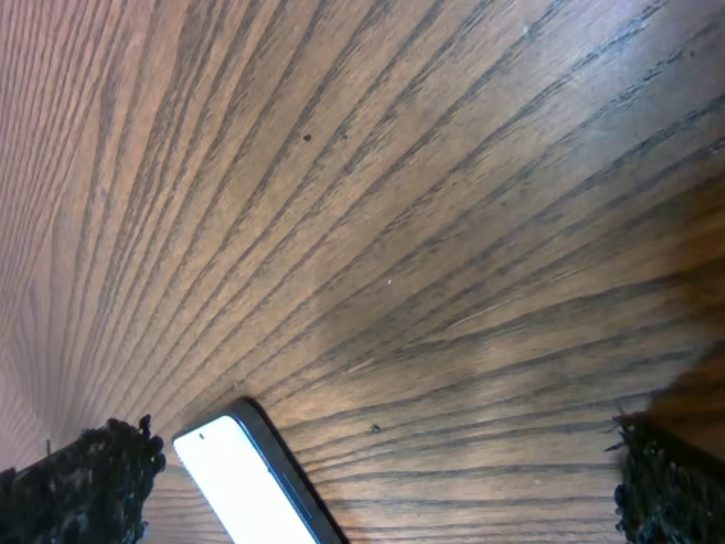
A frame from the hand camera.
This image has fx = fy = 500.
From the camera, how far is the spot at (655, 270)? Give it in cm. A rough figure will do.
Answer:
8 centimetres
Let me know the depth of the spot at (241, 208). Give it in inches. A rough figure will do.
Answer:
6 inches
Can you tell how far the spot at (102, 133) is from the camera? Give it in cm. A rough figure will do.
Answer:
18 centimetres
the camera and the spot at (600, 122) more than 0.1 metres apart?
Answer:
nope
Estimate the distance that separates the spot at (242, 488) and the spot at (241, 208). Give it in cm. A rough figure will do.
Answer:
11 centimetres
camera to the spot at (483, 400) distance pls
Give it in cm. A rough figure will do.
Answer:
11 centimetres
